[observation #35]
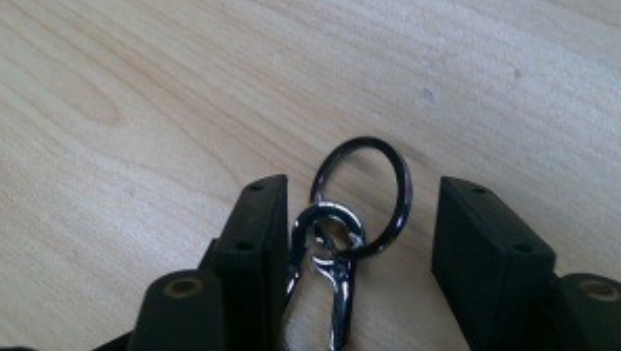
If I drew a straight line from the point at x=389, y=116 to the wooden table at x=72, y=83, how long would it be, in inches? 3.7 in
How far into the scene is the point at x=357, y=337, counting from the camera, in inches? 4.5 in
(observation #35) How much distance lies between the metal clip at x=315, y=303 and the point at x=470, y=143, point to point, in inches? 2.2 in
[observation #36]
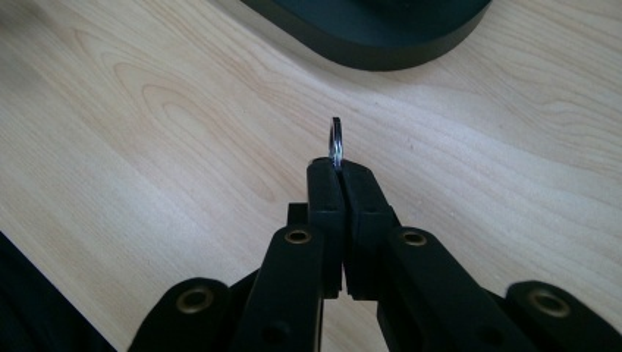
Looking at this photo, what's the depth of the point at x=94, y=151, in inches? 8.6 in
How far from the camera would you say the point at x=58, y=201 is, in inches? 8.5 in
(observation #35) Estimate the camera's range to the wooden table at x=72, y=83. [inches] 5.4 in
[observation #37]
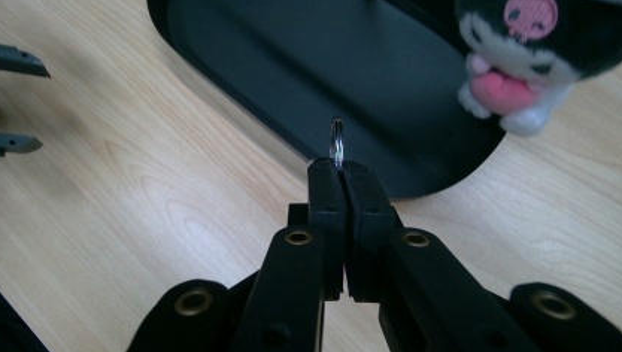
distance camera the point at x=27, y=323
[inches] 9.5 in
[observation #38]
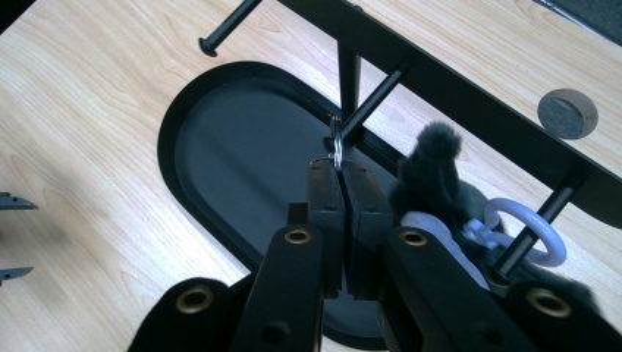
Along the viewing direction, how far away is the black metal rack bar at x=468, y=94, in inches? 4.1 in
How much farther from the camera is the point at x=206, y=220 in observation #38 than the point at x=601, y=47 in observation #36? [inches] 3.8 in
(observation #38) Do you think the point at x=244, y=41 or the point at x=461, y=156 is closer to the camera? the point at x=461, y=156
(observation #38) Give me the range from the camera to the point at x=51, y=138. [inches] 13.2 in
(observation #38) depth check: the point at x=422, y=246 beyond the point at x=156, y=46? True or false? false
